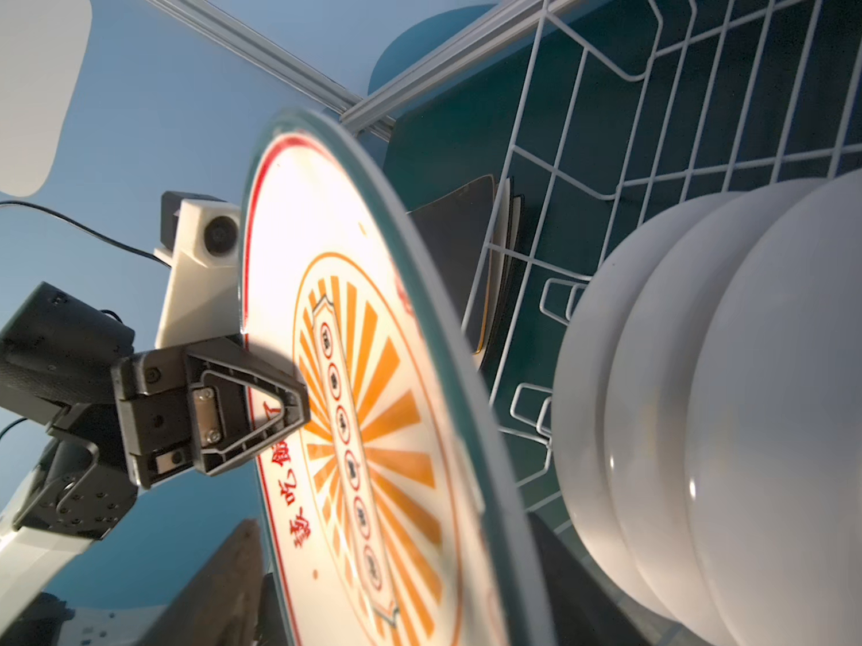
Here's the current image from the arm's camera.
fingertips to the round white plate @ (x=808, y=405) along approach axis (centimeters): 3.5
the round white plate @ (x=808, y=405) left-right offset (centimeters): right 13.8
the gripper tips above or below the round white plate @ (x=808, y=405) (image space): below
